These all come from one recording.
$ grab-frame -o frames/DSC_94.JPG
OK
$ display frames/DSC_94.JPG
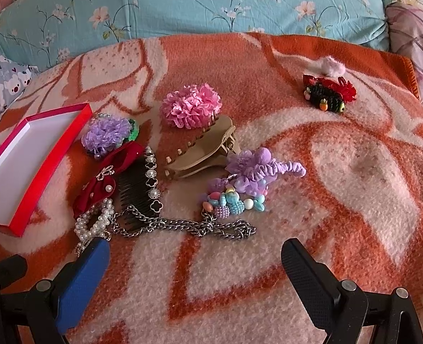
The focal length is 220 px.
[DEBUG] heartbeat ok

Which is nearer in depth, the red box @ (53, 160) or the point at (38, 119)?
the red box @ (53, 160)
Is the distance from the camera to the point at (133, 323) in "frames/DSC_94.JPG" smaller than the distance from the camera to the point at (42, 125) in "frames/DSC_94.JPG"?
yes
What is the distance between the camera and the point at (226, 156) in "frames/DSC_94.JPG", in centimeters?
24.1 centimeters
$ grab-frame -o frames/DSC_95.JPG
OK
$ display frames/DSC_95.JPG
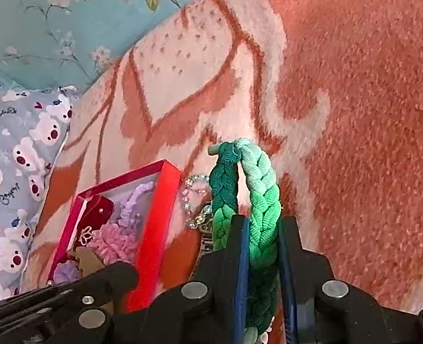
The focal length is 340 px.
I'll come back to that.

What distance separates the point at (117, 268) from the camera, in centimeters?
20.6 centimeters
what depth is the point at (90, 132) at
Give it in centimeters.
60.2 centimeters
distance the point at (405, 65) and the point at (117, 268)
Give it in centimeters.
25.7 centimeters
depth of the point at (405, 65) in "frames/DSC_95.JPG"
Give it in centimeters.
22.2 centimeters
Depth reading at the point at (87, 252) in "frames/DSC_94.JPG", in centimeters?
8.5 centimeters
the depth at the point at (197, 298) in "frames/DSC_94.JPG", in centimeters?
13.9 centimeters
